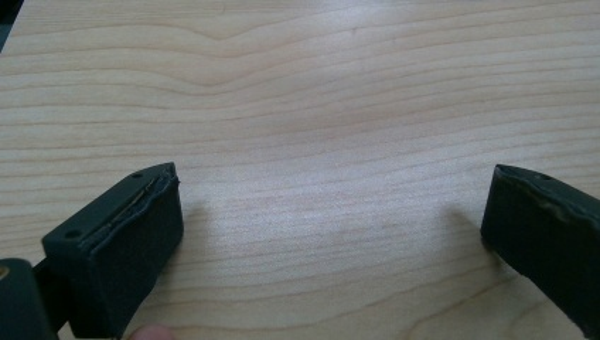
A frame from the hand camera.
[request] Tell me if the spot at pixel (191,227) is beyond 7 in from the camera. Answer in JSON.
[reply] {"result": false}
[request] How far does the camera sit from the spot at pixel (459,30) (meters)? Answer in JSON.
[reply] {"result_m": 0.136}
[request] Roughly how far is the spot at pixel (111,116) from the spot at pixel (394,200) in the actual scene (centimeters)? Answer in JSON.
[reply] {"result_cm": 11.2}
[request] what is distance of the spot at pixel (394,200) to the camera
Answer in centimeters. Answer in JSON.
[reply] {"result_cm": 10.5}
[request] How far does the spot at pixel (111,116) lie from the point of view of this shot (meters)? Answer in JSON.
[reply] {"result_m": 0.120}
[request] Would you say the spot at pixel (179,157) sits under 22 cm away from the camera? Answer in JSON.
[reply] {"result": true}
